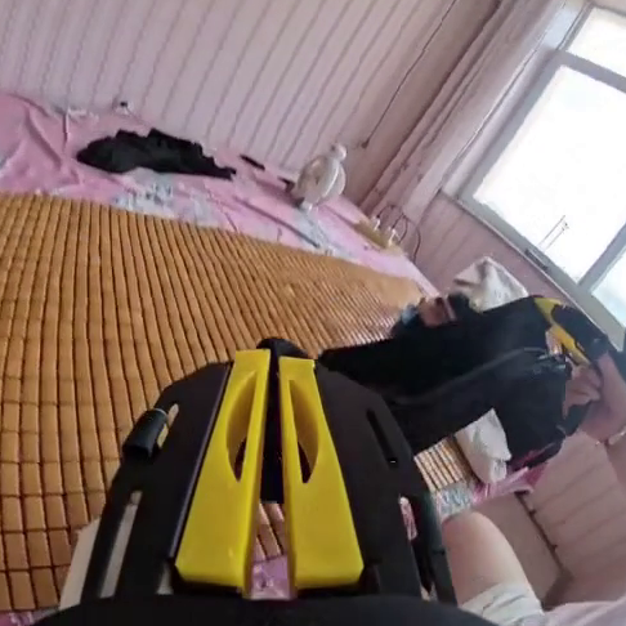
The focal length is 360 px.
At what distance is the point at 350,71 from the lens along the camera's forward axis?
6.509 feet

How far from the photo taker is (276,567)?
405mm

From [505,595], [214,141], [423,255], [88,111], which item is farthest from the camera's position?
[423,255]

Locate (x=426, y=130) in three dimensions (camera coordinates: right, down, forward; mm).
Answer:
(810, -1285, 2331)

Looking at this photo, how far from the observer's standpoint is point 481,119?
207.0cm

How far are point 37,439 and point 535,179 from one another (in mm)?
2760

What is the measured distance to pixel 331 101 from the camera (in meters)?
2.090

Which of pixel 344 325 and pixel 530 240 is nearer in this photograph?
pixel 344 325

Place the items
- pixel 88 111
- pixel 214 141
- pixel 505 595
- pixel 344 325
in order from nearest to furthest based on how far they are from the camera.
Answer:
1. pixel 505 595
2. pixel 344 325
3. pixel 88 111
4. pixel 214 141

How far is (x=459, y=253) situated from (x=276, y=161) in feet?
4.354

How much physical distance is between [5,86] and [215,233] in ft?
4.817

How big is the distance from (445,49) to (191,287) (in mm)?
2456

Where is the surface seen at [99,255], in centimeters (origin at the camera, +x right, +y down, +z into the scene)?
(-45.5, -13.2, 69.3)

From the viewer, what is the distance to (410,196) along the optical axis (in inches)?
95.18

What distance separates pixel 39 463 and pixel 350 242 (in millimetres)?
1490

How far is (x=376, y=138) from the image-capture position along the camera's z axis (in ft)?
7.781

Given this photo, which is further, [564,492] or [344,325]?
[564,492]

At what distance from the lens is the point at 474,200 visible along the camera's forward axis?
7.795ft

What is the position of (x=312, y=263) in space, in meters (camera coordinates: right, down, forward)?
(-0.001, -0.169, 1.225)

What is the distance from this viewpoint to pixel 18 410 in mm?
363

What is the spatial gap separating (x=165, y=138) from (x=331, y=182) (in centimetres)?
73.7

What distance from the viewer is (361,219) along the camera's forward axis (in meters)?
1.954

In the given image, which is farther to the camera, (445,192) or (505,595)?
(445,192)
